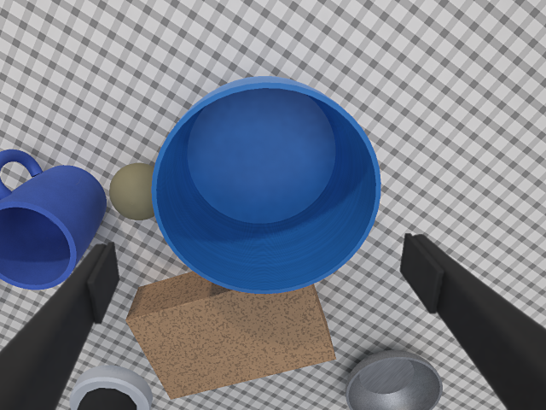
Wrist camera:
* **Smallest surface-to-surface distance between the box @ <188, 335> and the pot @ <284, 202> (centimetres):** 1.7
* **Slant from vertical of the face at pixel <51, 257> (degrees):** 2
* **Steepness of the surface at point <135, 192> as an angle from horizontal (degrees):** 22
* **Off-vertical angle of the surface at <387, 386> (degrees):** 90
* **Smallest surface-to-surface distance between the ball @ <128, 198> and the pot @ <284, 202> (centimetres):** 1.2
